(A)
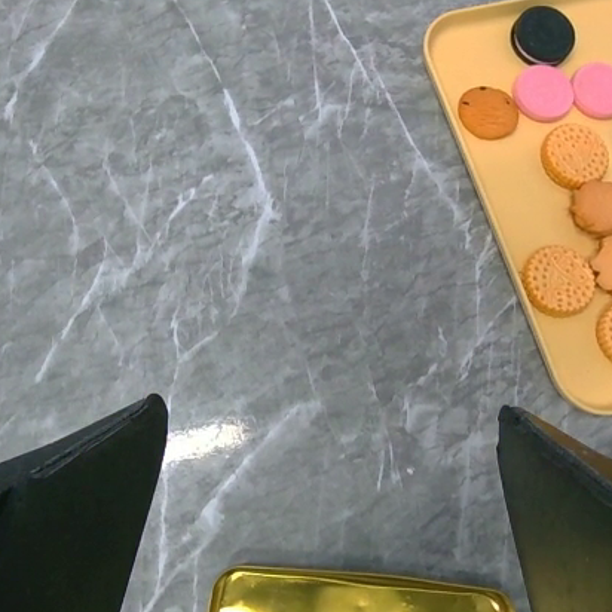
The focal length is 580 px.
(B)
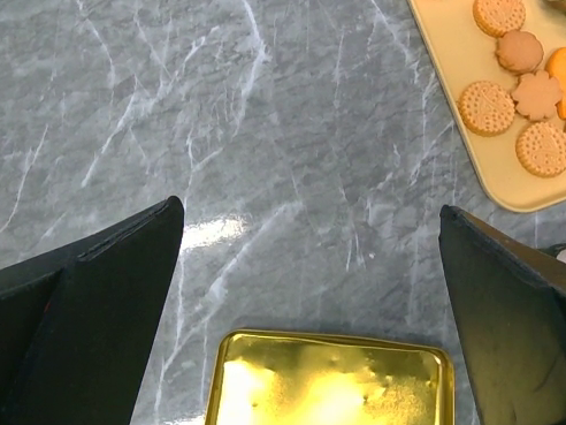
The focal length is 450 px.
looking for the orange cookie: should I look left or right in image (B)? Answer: right
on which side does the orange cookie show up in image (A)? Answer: right
